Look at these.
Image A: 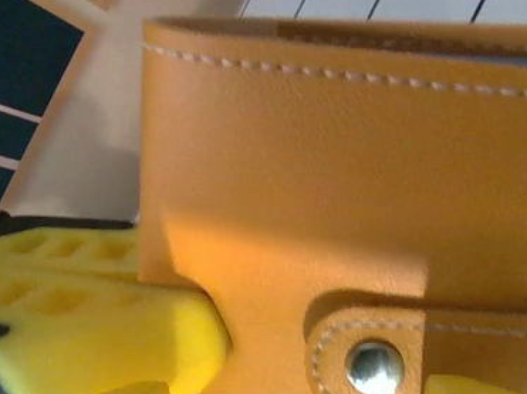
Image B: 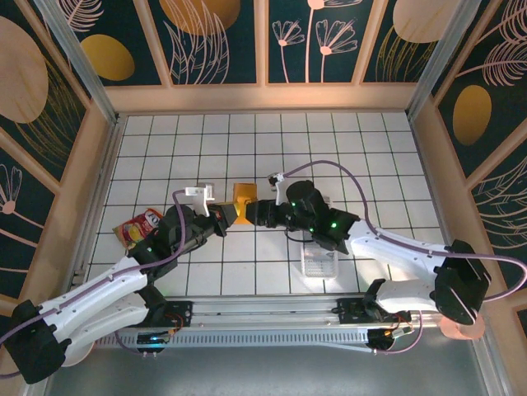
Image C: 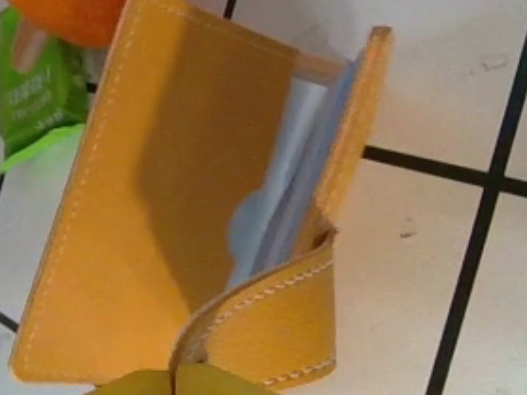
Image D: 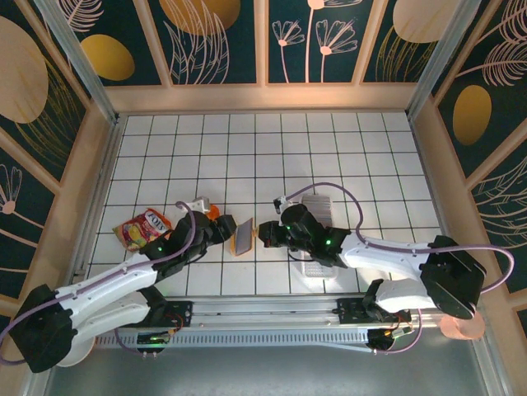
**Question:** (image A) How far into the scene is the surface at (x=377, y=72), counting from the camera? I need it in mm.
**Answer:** 81

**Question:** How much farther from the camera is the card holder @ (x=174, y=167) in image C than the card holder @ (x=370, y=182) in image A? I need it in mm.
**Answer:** 103

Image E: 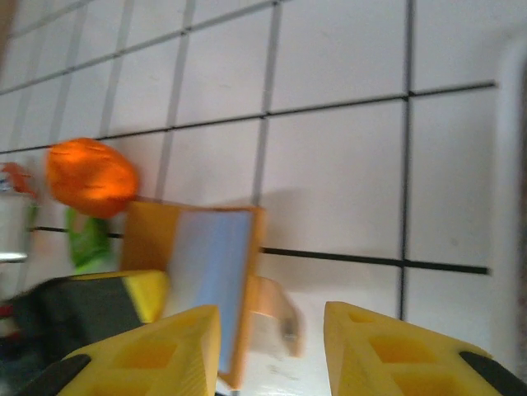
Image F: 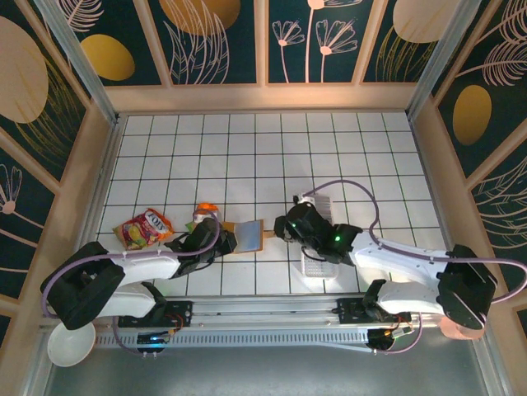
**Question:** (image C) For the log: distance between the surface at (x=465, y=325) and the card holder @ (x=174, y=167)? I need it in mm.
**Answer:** 81

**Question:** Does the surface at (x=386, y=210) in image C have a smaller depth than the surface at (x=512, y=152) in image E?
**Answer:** Nope

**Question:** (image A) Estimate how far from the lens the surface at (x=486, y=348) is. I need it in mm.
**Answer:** 87

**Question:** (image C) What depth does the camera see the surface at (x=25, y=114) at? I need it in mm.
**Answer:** 281

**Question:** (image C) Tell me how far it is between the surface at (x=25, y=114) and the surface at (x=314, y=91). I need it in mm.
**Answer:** 127

